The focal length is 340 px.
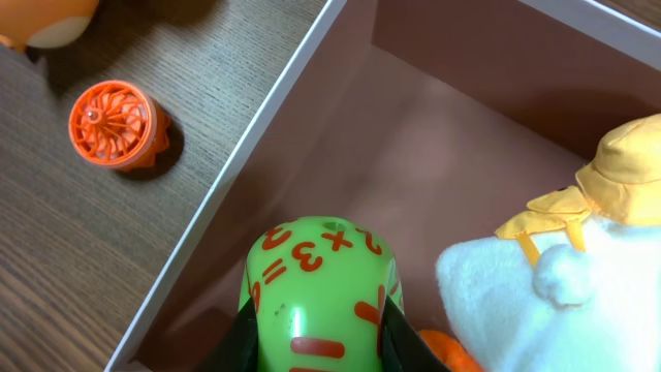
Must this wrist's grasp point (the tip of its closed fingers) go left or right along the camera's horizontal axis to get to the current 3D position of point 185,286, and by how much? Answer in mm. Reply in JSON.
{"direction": "left", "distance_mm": 55}

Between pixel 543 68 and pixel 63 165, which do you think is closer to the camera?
pixel 543 68

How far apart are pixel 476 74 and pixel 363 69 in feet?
0.219

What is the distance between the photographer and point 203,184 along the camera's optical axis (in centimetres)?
20.7

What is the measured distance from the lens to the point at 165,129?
20.6 centimetres

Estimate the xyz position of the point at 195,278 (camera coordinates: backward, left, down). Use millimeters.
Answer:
(-137, 54, 38)

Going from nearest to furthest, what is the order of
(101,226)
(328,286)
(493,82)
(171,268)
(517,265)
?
(328,286) < (171,268) < (517,265) < (493,82) < (101,226)

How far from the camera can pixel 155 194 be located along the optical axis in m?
0.207

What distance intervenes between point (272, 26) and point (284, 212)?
0.121 meters

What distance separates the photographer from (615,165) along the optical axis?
0.131 meters

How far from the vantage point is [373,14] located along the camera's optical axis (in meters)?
0.177

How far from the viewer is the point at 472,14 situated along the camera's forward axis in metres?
0.144

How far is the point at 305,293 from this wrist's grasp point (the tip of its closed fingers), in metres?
0.024

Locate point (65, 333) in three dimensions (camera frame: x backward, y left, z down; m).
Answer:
(-0.200, 0.158, 0.089)

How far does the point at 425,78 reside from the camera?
0.683ft

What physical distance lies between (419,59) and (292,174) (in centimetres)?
10.2

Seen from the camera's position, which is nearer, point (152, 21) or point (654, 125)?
point (654, 125)

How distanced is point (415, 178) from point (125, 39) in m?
0.210

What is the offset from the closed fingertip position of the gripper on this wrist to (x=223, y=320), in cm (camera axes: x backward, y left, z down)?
(-9.6, 5.9, 4.3)

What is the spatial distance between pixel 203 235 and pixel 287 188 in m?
0.091

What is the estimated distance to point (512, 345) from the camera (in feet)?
0.428

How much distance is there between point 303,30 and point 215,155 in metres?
0.098

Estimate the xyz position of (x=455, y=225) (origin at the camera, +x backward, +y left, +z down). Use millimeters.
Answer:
(-196, -75, 24)

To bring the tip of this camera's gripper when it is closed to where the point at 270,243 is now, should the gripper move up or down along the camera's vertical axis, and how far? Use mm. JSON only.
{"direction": "up", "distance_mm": 19}

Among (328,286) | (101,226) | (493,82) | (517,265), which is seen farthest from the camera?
(101,226)

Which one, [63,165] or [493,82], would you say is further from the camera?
[63,165]

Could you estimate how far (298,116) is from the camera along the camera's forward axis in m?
0.152
